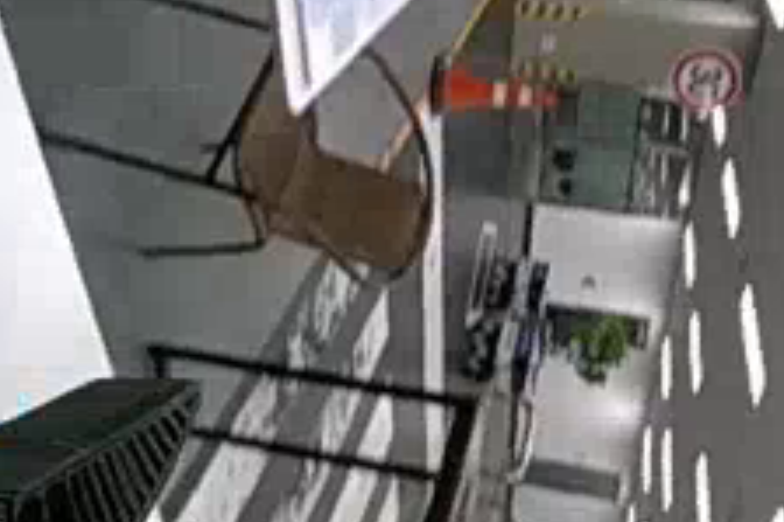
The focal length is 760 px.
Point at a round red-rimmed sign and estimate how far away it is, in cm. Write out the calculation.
Position in the image: (708, 71)
Edge pixels: (673, 80), (740, 80)
Apparent size = 740 - 673 = 67 px
Real size ~ 42.3 cm
Distance from the camera = focal length * real size / apparent size = 760 * 42.3 / 67 = 479.8 cm
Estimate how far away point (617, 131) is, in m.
10.564
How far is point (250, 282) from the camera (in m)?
2.734
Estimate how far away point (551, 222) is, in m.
10.292
